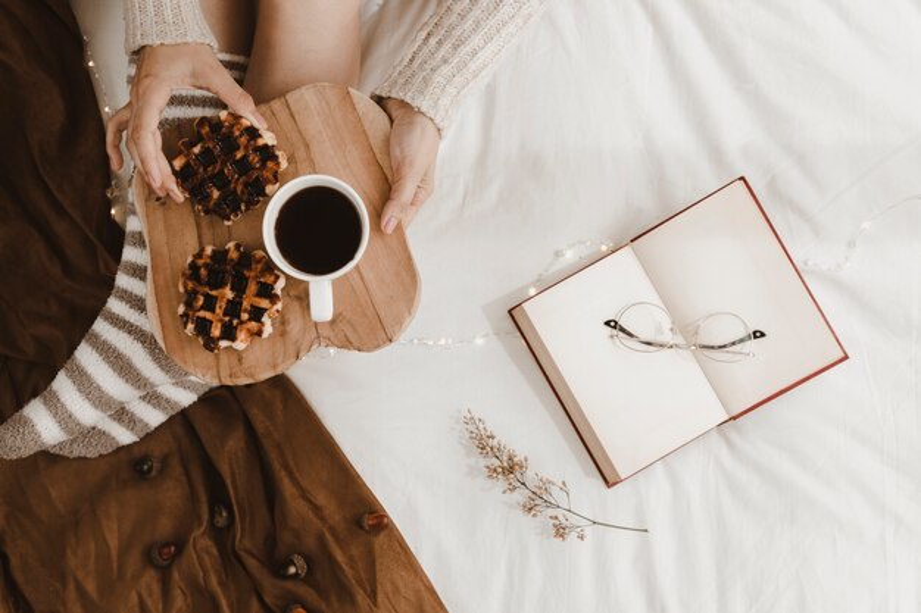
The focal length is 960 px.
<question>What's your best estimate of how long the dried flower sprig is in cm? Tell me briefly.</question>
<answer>19.5cm end to end.</answer>
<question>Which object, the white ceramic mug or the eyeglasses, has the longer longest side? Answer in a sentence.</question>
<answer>The eyeglasses comes out bigger.</answer>
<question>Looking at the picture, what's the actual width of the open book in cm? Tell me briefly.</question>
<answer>About 24.4cm, judging by the image.</answer>
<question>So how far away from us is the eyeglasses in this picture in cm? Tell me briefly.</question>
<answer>Approximately 87.4cm.</answer>
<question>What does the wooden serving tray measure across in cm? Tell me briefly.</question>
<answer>Just about 24.3cm.</answer>
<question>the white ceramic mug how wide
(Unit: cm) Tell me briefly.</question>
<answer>7.8cm, roughly.</answer>
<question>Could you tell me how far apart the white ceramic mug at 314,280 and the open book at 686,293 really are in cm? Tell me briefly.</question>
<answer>35.2cm or so.</answer>
